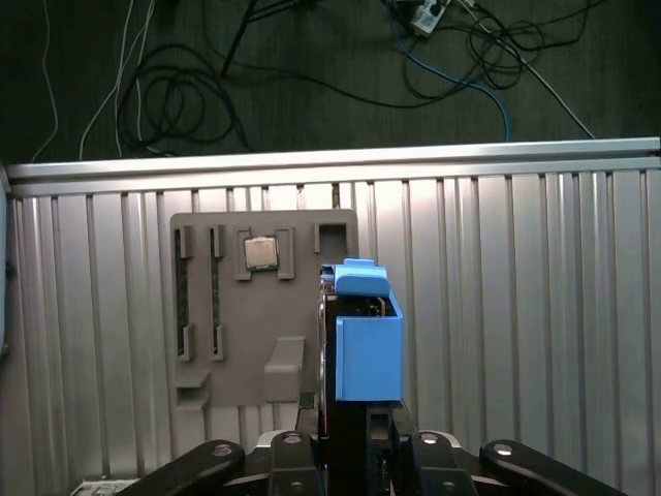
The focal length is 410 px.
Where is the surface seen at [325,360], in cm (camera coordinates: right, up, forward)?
(-0.1, -3.2, 12.4)

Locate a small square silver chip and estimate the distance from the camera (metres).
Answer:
(259, 253), 0.446 metres

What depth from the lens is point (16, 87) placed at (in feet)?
4.319

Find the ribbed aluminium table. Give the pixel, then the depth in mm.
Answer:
(516, 311), 474 mm

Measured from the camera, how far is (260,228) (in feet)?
1.491

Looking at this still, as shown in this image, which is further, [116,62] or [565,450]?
[116,62]

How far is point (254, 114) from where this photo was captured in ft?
4.308

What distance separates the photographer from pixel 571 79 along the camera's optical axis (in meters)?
1.320

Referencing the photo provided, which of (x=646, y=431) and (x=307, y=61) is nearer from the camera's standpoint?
(x=646, y=431)

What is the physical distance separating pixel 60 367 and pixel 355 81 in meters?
1.162

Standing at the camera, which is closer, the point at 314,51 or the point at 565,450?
the point at 565,450

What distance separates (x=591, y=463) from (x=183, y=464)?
55.0 centimetres

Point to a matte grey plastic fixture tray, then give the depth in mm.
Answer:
[259,321], 460 mm

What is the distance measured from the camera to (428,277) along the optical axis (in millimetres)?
471

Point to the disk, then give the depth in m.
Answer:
[367,342], 0.119 m

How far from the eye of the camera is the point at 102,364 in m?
0.465

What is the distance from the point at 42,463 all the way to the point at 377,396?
1.743 feet

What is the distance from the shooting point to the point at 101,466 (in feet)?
1.537

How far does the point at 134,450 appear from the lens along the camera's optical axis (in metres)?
0.468

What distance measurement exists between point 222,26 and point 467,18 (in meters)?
0.792

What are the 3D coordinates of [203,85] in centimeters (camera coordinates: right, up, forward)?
(-40.9, 54.3, 131.2)
